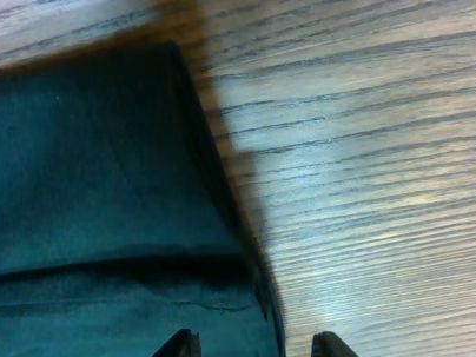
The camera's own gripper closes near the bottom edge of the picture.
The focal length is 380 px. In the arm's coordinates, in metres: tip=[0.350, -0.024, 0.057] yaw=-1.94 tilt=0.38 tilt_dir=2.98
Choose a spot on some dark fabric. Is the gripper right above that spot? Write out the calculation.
Dark fabric: at (67, 249)
Going straight down, the gripper lands at: (241, 184)
Offset right in the image: about -0.069 m
Offset up in the image: about -0.024 m
Image right, in the arm's axes = (cos(yaw), sin(yaw)) = (cos(-1.94), sin(-1.94)) = (-0.361, -0.933)
Image up, in the arm's axes = (-sin(yaw), cos(yaw)) = (0.933, -0.361)
Move = offset right * image right + offset up * image up = -0.069 * (-0.361, -0.933) + (-0.024) * (0.933, -0.361) = (0.003, 0.073) m
Target = tip + move = (0.350, -0.024) + (0.003, 0.073) = (0.353, 0.049) m
Length of the move = sqrt(0.003^2 + 0.073^2) = 0.073 m
Lined up (within 0.02 m)? 0.073 >= 0.02, so no
